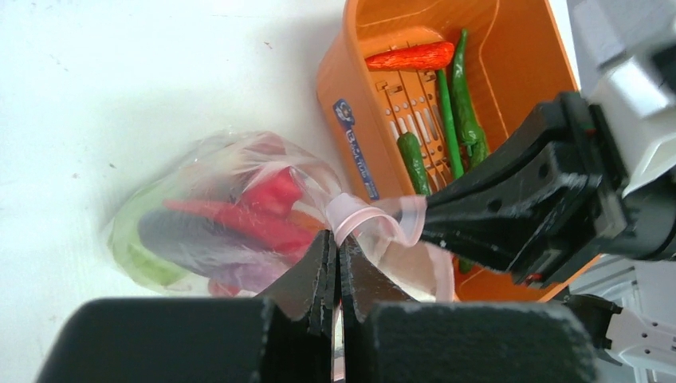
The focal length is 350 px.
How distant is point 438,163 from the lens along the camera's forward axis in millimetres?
503

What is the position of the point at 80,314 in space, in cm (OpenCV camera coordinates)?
(-2.6, 1.2, 3.2)

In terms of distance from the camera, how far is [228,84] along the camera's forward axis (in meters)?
0.42

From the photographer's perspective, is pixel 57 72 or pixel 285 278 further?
pixel 57 72

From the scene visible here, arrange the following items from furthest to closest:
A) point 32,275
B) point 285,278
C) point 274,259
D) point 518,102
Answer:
point 518,102
point 32,275
point 274,259
point 285,278

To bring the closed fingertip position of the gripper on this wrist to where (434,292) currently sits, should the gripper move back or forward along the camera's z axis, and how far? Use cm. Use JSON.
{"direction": "forward", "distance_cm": 7.3}

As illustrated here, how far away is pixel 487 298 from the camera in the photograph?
414 millimetres

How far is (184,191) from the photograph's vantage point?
0.29 m

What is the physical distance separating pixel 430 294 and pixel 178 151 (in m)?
0.33

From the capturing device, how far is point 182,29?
16.16 inches

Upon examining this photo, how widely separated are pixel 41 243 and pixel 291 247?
0.30 metres

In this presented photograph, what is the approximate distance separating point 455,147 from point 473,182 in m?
0.32

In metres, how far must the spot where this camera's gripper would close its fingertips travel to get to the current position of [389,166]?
0.18

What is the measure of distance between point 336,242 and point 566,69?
1.361 feet

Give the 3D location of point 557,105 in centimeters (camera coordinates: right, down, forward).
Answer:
(9.7, -4.1, 16.5)

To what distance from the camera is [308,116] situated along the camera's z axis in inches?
17.89

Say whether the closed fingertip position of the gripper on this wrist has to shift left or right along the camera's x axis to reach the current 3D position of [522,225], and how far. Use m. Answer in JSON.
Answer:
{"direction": "right", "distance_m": 0.088}

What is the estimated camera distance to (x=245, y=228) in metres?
0.26

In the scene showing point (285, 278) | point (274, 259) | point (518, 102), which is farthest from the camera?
point (518, 102)

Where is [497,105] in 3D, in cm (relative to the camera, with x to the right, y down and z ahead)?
(20.7, -12.3, 50.0)

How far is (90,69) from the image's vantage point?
37.5 centimetres

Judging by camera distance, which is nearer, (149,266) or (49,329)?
(149,266)

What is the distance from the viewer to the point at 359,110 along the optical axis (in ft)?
1.09

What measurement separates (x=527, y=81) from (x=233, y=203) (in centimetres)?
39.9

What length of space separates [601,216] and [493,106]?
389 millimetres

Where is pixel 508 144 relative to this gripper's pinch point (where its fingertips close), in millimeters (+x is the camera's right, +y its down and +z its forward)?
(79, -42, 24)
